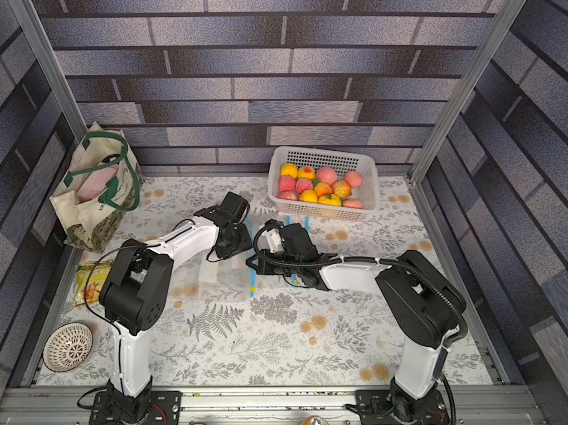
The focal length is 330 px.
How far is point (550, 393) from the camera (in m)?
0.728
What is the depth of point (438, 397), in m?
0.770
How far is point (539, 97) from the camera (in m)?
0.745
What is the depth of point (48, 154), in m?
0.951
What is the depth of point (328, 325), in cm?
88.4
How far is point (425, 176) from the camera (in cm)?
123.8
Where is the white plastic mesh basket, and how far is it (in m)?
(305, 182), 1.127 m
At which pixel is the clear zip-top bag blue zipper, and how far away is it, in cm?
(234, 269), 97.7 cm
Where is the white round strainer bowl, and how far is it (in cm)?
(68, 346), 83.1 cm
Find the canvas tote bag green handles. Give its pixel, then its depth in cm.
(103, 186), 91.7 cm
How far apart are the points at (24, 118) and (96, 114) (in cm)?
25.7
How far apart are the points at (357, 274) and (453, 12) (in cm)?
74.5
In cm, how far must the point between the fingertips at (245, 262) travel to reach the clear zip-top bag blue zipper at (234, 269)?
6.2
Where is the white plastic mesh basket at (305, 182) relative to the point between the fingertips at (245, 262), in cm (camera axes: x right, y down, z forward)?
20.7, -24.1, 19.5
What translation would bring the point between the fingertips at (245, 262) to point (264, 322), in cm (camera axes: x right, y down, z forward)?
5.1, 15.3, -4.6
